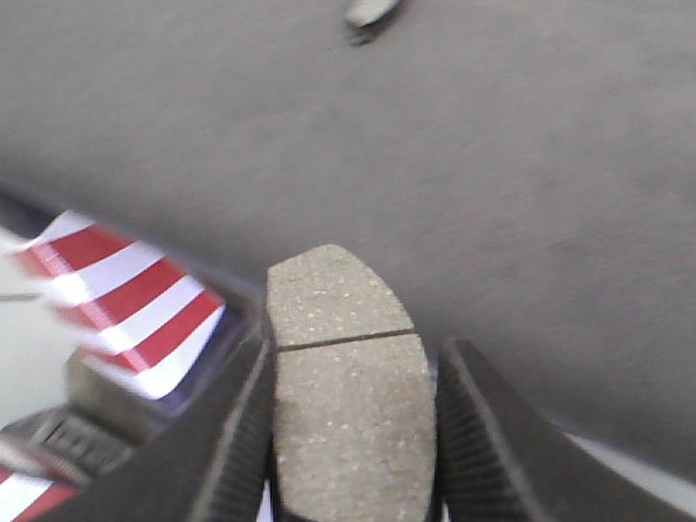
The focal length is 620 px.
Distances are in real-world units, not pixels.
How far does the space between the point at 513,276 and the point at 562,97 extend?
0.15m

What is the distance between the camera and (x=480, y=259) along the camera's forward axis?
397mm

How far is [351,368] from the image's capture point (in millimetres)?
141

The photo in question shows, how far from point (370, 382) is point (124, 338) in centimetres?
95.2

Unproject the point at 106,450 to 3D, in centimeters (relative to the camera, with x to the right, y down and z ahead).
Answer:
(-42.5, 33.4, 114.2)

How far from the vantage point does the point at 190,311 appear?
1.11 metres

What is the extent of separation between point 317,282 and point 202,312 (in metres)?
1.01

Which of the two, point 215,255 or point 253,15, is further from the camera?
point 253,15

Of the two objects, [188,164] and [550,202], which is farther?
[188,164]

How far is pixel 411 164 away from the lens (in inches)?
17.47

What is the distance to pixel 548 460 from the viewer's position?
7.9 cm

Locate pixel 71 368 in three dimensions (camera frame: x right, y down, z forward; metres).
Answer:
(-0.548, 0.212, 1.275)

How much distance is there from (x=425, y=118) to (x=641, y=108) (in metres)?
0.15

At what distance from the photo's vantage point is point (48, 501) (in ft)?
3.19

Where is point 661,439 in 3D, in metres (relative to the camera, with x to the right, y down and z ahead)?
(0.168, 0.095, 0.343)

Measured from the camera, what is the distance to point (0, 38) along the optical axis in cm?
60.3

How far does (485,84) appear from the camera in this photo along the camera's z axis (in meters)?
0.47

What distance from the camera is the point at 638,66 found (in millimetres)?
453

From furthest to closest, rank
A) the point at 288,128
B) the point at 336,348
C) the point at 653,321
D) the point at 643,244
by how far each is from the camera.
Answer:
the point at 288,128 → the point at 643,244 → the point at 653,321 → the point at 336,348

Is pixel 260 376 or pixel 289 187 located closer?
pixel 260 376

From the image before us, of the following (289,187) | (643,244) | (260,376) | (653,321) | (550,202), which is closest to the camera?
(260,376)

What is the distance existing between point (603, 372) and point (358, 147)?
22.5 centimetres

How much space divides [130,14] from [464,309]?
1.415ft
